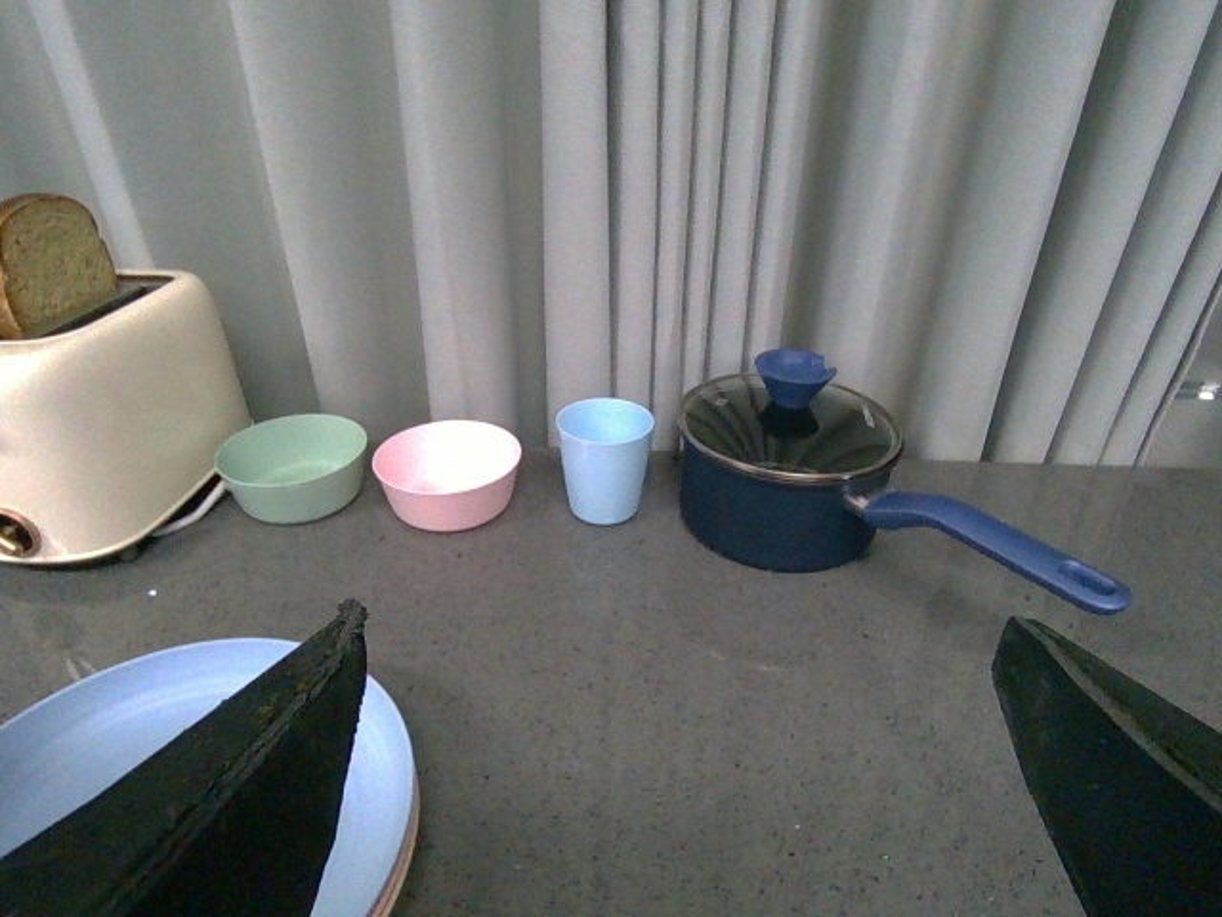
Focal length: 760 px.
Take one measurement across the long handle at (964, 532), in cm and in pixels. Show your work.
Physical size ≈ 16.7 cm
Edges: (870, 495), (1129, 598)
Size in pixels = √((1129 - 870)² + (598 - 495)²) = 279 px
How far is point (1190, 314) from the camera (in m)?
0.633
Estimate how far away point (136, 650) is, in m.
0.480
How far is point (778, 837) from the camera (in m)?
0.370
